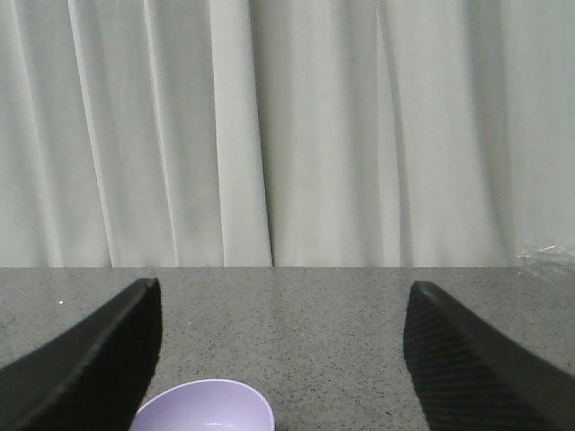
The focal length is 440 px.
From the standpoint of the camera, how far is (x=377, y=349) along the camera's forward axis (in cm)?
57.9

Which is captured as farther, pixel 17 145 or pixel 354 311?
pixel 17 145

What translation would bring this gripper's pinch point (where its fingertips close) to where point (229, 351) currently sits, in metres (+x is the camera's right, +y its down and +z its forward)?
(-0.076, 0.167, 0.473)

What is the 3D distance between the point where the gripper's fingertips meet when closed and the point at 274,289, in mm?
650

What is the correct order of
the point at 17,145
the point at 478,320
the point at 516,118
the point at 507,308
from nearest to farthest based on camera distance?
the point at 478,320 < the point at 507,308 < the point at 516,118 < the point at 17,145

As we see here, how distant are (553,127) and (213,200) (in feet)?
1.952

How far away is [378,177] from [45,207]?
65.5 centimetres

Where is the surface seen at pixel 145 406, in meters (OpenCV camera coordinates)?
(-0.132, 0.190, 0.420)

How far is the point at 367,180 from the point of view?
0.792 metres

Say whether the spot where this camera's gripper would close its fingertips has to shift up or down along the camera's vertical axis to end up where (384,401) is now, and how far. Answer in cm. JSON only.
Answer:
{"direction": "down", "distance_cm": 18.6}

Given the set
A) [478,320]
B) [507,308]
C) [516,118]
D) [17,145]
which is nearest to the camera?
[478,320]

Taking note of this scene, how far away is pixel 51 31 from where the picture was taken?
2.592 feet

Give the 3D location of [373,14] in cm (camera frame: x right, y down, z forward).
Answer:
(13.9, -30.6, 73.3)

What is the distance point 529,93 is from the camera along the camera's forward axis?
73.5 centimetres

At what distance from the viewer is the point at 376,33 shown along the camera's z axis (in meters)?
0.741

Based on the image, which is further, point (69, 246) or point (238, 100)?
point (69, 246)

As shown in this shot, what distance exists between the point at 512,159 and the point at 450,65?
20.1 cm

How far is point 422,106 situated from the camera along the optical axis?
2.453 feet

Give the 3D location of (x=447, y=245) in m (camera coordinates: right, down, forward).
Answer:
(0.286, 0.077, 0.803)

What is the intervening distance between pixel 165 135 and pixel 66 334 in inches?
29.16

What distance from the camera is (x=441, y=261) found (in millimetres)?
811

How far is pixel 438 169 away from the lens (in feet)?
2.523

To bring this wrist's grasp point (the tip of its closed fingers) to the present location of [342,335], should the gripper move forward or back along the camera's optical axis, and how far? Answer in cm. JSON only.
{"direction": "forward", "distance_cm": 49.5}

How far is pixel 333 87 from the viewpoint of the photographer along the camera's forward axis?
75.5 centimetres

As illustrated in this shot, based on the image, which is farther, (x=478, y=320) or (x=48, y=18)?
(x=48, y=18)

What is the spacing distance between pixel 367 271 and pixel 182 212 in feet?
1.179

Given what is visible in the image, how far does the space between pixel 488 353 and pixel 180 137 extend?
2.524 feet
